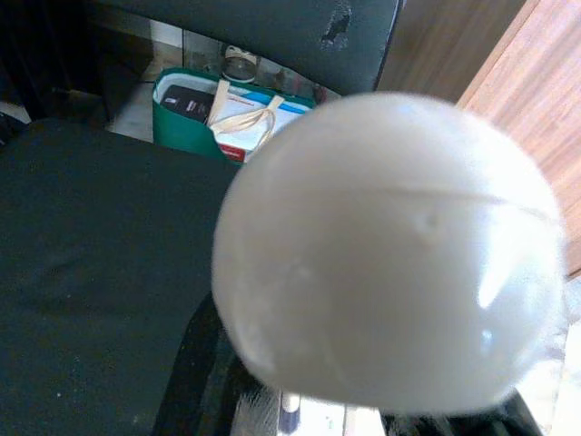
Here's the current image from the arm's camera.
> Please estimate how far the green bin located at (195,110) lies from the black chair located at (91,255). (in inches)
20.6
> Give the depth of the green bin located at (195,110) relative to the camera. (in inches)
32.3
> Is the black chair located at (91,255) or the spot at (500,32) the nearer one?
black chair located at (91,255)
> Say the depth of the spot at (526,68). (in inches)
21.7
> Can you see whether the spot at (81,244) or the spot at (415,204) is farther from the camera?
spot at (81,244)
